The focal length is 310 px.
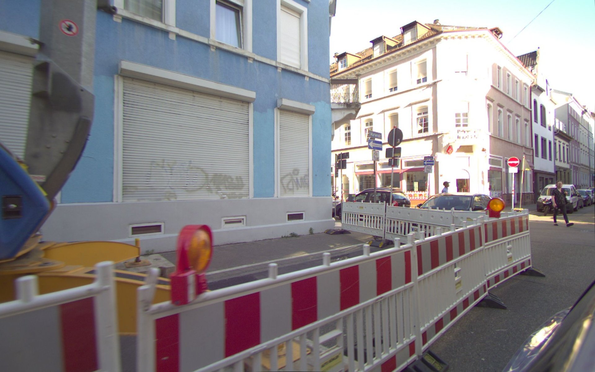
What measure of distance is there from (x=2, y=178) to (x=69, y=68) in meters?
1.20

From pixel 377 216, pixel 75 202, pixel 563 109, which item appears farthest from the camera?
pixel 563 109

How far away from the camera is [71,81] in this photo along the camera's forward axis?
2.86 m

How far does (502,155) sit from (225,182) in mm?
23013

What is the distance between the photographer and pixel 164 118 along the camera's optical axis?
23.4ft

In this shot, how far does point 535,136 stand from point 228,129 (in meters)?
32.4

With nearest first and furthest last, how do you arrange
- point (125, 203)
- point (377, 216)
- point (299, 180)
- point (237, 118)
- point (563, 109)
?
point (125, 203) → point (237, 118) → point (377, 216) → point (299, 180) → point (563, 109)

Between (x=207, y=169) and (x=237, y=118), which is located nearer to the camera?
(x=207, y=169)

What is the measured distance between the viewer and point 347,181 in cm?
2753

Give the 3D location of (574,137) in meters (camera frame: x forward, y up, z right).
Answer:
(42.57, 5.94, 38.82)

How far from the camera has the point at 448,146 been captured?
68.0 ft

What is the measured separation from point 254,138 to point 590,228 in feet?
40.3

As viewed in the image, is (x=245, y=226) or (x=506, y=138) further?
(x=506, y=138)

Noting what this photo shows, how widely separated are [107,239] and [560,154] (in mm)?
47945

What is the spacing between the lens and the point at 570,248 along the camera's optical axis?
7396 millimetres

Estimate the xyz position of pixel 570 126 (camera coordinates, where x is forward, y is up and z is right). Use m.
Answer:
(43.09, 7.61, 38.74)

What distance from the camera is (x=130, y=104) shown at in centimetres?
667

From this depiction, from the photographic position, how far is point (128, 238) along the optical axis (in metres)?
6.53

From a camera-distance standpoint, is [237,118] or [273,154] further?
[273,154]

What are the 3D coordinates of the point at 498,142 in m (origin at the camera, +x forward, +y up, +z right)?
(22.34, 2.79, 14.88)

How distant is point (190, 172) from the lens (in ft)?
24.6

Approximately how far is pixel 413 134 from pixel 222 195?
18434 millimetres

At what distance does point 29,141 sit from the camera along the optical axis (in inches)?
106
